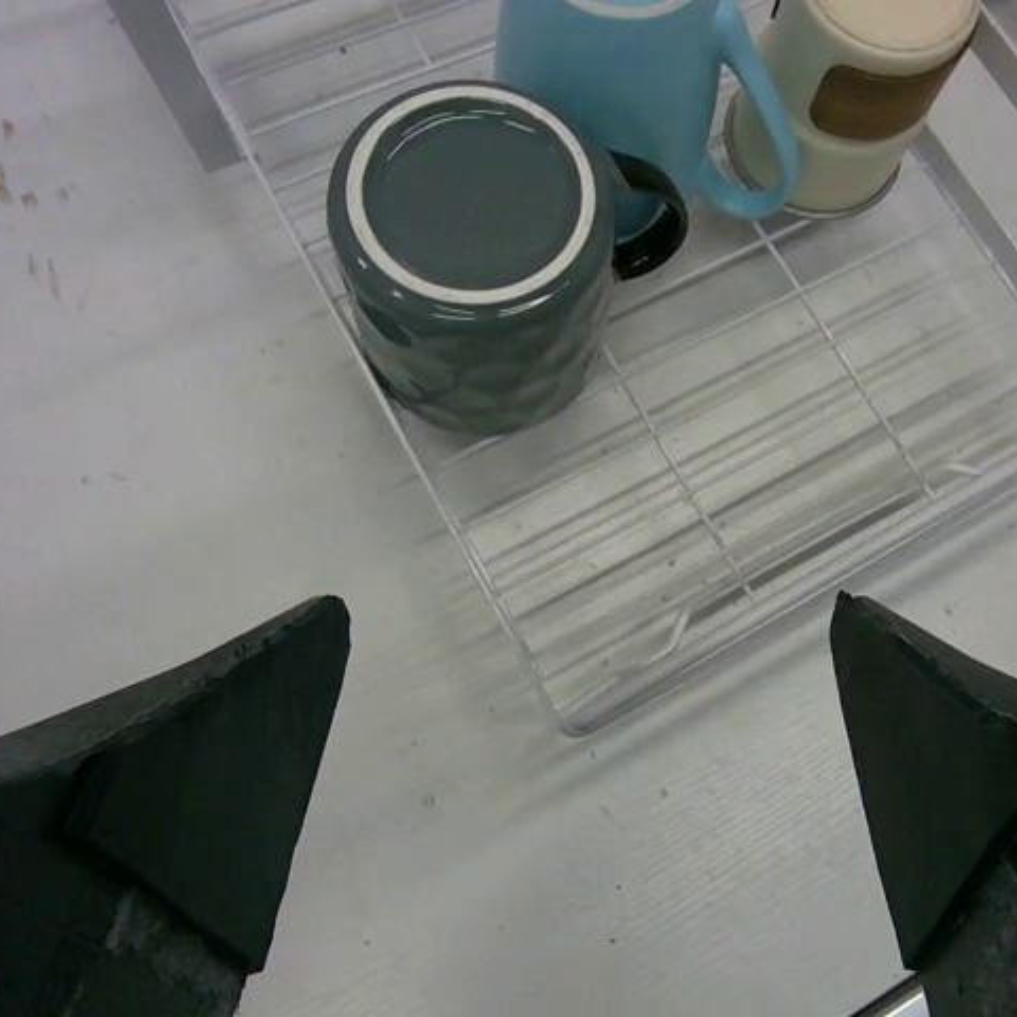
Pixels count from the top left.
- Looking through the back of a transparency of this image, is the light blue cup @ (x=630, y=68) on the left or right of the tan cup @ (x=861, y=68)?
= right
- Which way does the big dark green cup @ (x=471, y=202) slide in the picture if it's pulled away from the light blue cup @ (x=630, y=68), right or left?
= left
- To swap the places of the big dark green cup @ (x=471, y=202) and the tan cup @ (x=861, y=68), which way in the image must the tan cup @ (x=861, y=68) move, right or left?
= left
